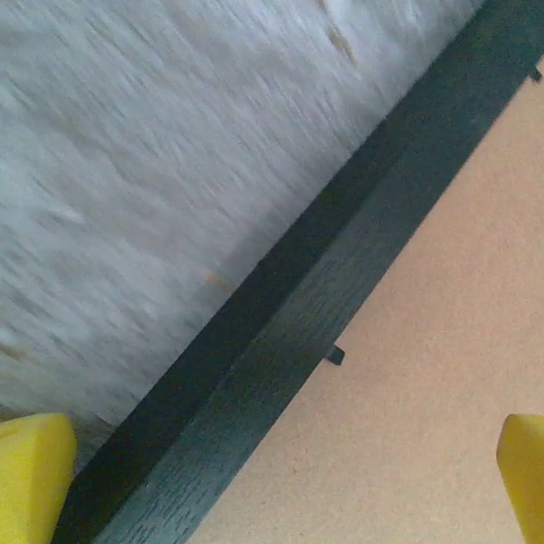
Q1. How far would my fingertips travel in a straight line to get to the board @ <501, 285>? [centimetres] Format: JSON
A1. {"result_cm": 12.6}

